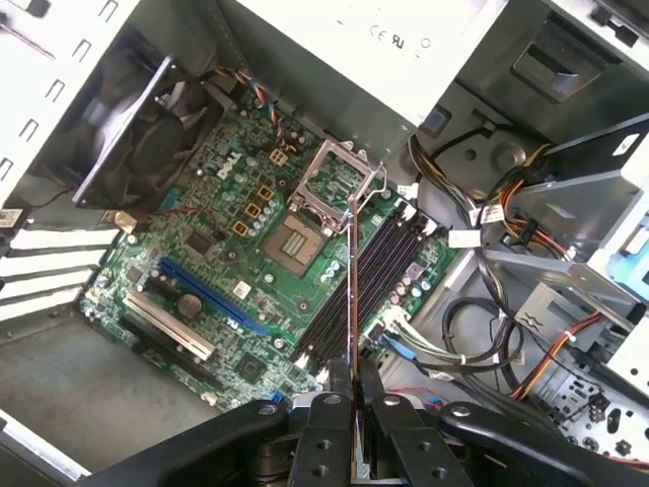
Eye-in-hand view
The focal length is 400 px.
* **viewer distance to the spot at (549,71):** 0.195 m
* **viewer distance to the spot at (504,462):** 0.095 m
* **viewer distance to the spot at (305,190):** 0.331 m
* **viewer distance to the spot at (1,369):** 0.251 m
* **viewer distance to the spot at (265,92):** 0.331 m
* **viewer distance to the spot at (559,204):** 0.270 m
